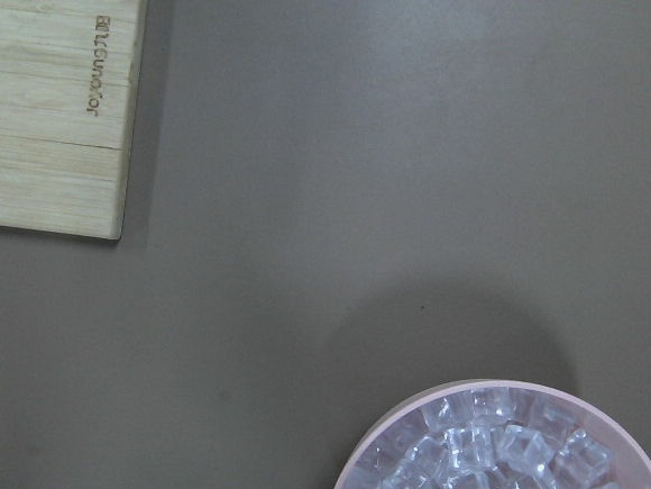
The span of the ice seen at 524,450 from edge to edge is 0.03 metres.
